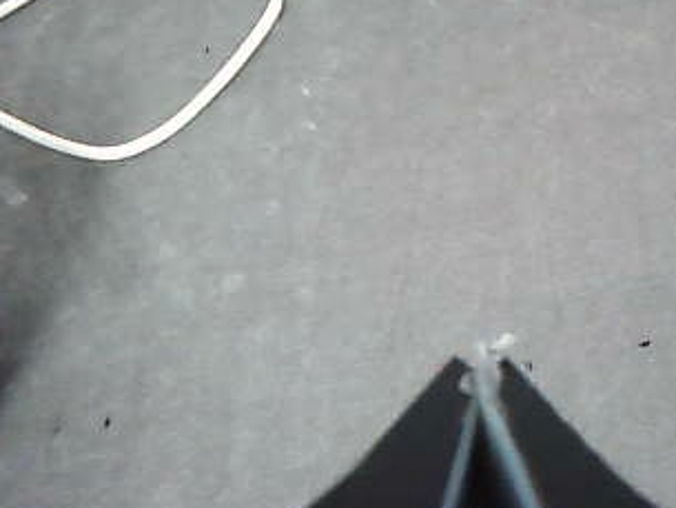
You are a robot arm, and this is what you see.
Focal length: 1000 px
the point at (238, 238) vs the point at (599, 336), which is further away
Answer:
point at (238, 238)
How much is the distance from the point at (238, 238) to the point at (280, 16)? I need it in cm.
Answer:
16.0
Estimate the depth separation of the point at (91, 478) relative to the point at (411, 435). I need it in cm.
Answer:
36.6
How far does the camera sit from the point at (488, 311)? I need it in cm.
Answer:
45.9
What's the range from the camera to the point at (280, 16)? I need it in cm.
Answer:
60.7
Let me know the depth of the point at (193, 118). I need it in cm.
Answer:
57.8
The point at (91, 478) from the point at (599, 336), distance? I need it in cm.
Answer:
23.2
